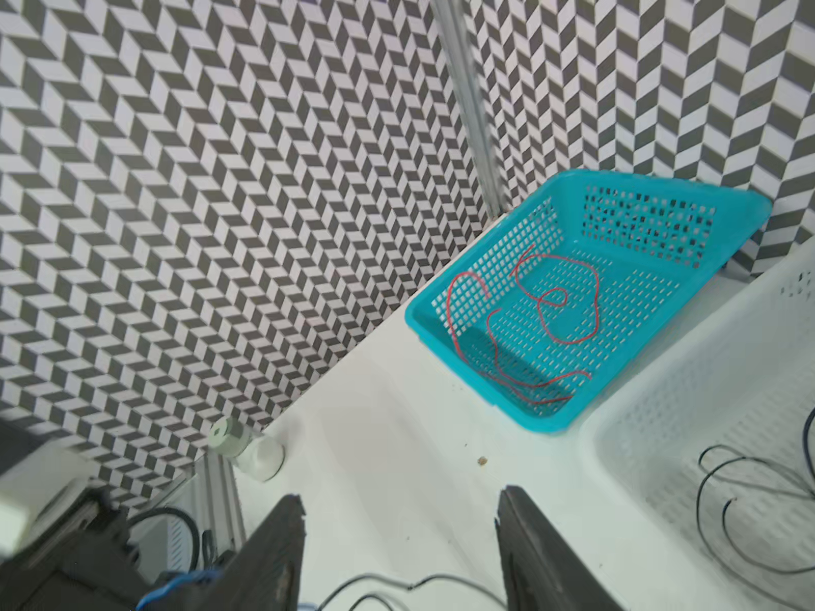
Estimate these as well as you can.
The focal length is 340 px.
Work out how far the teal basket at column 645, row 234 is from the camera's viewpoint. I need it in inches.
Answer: Roughly 18.6 inches.
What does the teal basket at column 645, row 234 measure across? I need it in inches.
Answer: 13.7 inches, roughly.
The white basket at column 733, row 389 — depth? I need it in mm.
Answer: 329 millimetres.
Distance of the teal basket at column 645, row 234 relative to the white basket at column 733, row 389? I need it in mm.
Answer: I'd say 226 millimetres.
